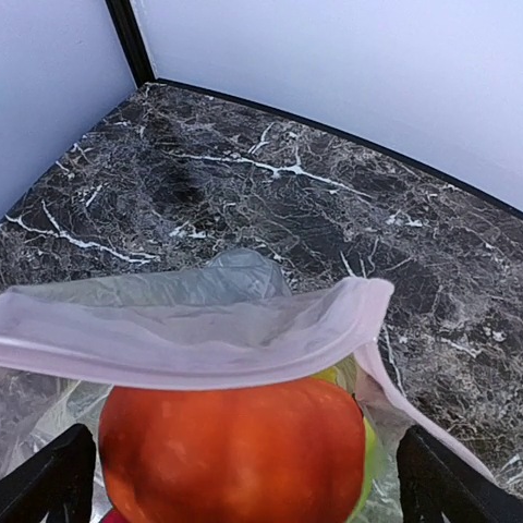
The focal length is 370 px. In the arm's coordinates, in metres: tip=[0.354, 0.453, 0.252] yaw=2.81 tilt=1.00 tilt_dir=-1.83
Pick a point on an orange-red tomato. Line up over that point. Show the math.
Orange-red tomato: pixel (274, 452)
Going straight down, the gripper lands at: (247, 451)
Gap right in the picture ≈ 0.008 m
Gap up in the picture ≈ -0.002 m
Picture right, in the arm's axes = (cos(yaw), sin(yaw)) = (cos(2.81), sin(2.81)) = (-0.946, 0.326)
Picture up, in the arm's axes = (-sin(yaw), cos(yaw)) = (-0.326, -0.946)
Move = gap right × picture right + gap up × picture up = 0.008 × (-0.946, 0.326) + (-0.002) × (-0.326, -0.946) = (-0.007, 0.005) m
Target = tip + move = (0.354, 0.453) + (-0.007, 0.005) = (0.347, 0.458) m
Length of the move = √((-0.007)² + 0.005²) = 0.009 m
Lined up before moving (within 0.02 m)? 0.009 < 0.02, so yes
